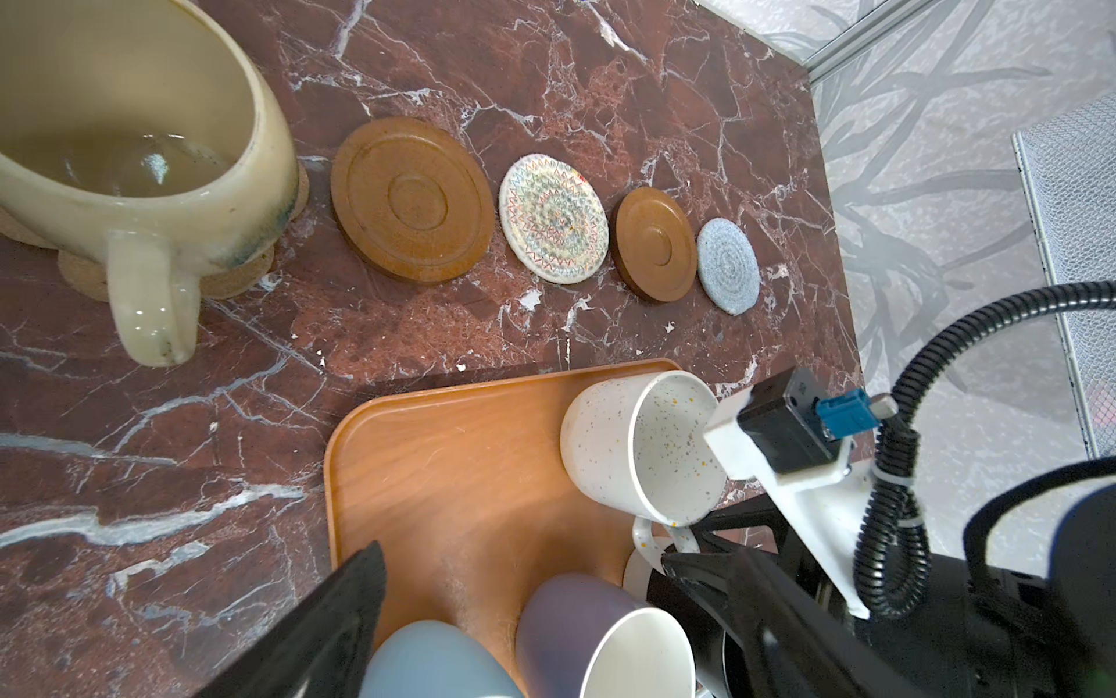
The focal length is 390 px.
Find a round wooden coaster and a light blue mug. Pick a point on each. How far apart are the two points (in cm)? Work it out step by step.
Round wooden coaster: at (408, 185), depth ≈ 27.3 cm
Light blue mug: at (432, 662), depth ≈ 18.3 cm
Gap across the image ≈ 24.7 cm
Depth gap = 27.3 - 18.3 = 9.0 cm
Straight-line distance = √(gap across the image² + depth gap²) = √(24.7² + 9.0²) = 26.3 cm
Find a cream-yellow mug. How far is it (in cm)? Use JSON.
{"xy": [149, 166], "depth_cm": 20.1}
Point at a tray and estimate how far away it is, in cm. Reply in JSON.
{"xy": [447, 481], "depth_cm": 26.3}
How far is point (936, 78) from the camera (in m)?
0.569
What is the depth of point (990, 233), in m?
0.532
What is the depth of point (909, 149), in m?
0.598
